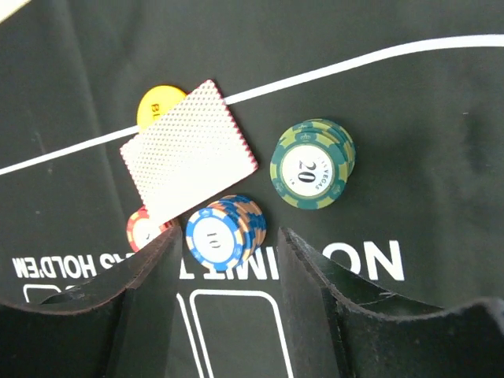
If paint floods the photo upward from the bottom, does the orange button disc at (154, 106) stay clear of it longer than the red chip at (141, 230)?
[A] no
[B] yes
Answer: B
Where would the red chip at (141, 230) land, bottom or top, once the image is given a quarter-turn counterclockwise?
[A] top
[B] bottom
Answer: B
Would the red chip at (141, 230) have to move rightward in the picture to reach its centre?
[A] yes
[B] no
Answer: A
